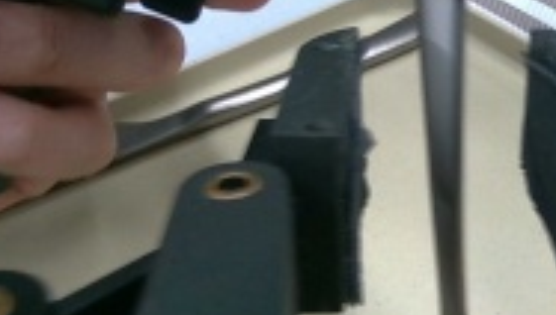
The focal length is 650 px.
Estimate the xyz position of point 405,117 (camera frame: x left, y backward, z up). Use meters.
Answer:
(-0.047, -0.235, 0.015)

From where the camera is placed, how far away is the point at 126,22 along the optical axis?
0.155 metres

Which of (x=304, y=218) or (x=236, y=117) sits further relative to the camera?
(x=236, y=117)

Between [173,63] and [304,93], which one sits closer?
[304,93]

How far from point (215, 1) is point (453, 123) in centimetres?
6.6

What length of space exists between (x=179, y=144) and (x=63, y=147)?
89 millimetres

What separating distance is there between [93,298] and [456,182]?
61 mm

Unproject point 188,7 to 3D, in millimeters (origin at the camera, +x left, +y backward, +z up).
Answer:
(20, -150, 34)

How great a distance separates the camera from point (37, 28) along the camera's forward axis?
144mm

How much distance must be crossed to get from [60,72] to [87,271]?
0.082 meters

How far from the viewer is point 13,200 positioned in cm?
18.4

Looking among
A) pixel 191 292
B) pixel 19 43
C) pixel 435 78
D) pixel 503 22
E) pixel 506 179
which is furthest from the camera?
pixel 503 22

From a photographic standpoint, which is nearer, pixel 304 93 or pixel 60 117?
pixel 304 93

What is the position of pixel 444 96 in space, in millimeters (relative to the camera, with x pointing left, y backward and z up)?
(-29, -110, 11)

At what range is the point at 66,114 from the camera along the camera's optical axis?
16.1 centimetres

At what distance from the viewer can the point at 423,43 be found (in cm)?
11.0

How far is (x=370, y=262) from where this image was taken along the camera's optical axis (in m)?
0.192

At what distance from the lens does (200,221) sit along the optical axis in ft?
0.227

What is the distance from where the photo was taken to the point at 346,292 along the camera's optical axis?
0.275 ft

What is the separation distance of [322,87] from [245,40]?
18.9cm

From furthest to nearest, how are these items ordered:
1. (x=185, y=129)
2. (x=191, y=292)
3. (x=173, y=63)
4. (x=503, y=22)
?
(x=503, y=22) > (x=185, y=129) > (x=173, y=63) > (x=191, y=292)

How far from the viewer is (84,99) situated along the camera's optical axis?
16.8cm

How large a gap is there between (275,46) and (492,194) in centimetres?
11.6
